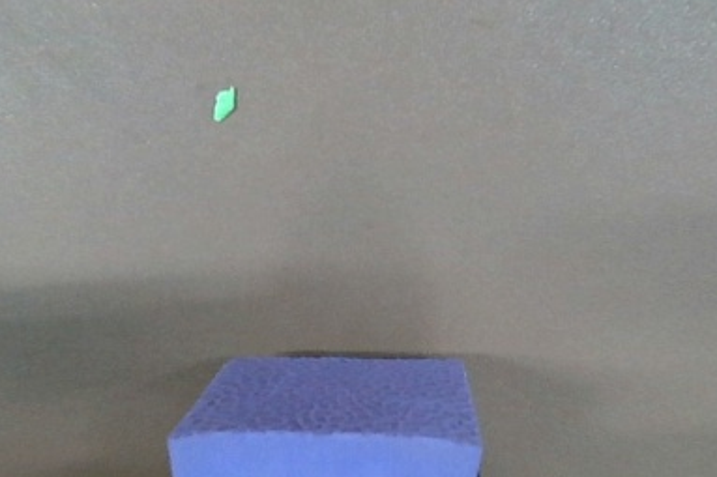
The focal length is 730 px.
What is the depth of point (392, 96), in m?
0.190
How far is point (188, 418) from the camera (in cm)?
13.0
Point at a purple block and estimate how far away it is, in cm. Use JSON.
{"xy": [289, 442], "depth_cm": 12.2}
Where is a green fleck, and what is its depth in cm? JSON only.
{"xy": [227, 98], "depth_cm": 19.2}
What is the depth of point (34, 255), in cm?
20.0
